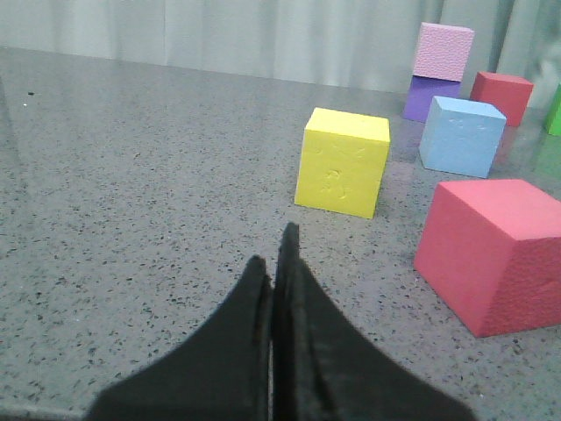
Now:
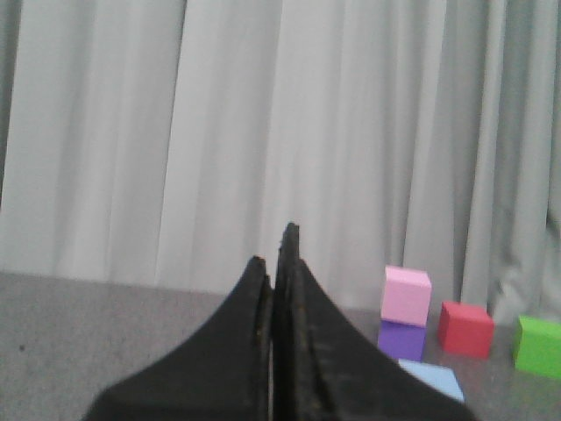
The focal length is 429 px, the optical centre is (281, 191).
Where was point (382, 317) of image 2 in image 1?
[414, 72]
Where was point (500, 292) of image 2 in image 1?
[539, 73]
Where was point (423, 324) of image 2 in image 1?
[459, 80]
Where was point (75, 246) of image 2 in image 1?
[76, 18]
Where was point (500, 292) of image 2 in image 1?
[538, 73]
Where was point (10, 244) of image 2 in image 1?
[7, 16]
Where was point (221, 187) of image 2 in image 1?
out of view
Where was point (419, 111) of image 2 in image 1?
out of view
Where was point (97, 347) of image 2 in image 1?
[111, 98]
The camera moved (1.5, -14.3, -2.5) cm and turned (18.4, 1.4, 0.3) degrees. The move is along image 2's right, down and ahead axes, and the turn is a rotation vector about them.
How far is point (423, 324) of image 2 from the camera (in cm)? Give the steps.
Match in image 1: (459, 80)
Lens distortion: small
With the camera's turn undone = (459, 80) rotated by (-18.4, -1.4, -0.3) degrees = (441, 220)
Shift in y = 220 - 324 = -104 px
Pixels from centre = 220 - 191 = 29 px
Depth = (focal length · move down - pixels from centre · move ahead) / shift = (429 · (-14.3) - 29 · (-2.5)) / (-104) = (-6134.7 - (-72.5)) / (-104) = -6062.2 / (-104) = 58.3 cm
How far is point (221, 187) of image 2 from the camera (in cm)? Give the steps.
Match in image 1: out of view, so can't triangulate
Estimated depth ≈ 76.1 cm
